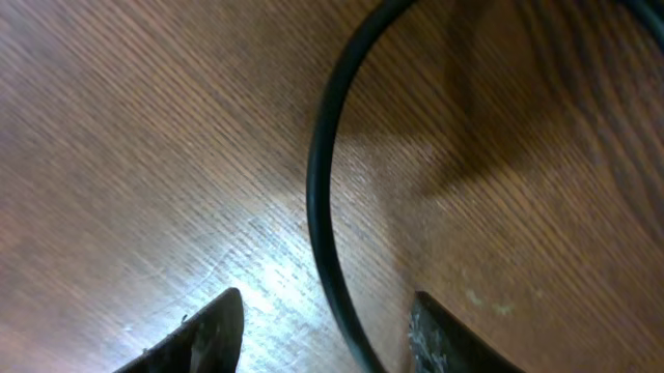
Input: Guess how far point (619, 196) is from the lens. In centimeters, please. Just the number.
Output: 12.6
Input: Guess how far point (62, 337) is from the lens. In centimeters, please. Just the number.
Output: 15.3
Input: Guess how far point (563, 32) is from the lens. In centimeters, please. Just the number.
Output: 10.7
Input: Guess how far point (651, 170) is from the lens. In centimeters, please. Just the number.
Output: 12.2
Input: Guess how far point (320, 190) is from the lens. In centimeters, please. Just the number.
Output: 8.6
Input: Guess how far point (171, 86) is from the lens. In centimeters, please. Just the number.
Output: 11.5
